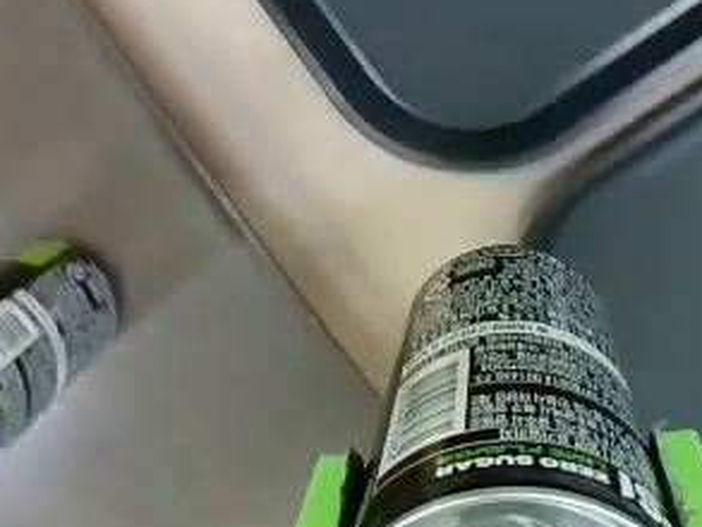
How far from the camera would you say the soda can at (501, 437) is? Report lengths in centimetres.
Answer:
About 14.4cm from the camera.
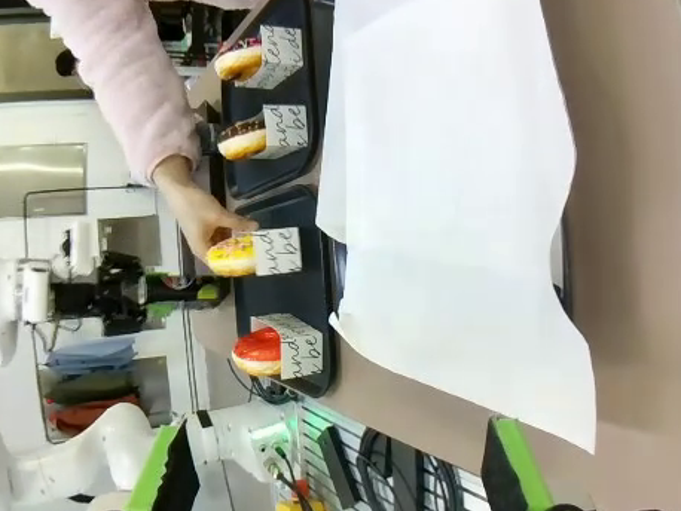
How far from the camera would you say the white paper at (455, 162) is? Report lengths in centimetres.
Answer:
About 38.4cm from the camera.
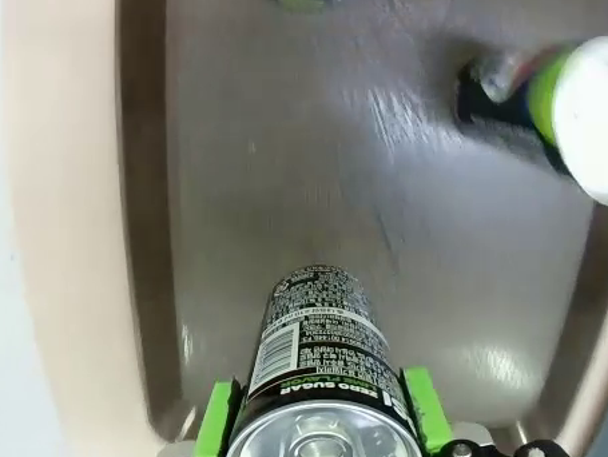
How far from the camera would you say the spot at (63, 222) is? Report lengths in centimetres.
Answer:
About 26.6cm from the camera.
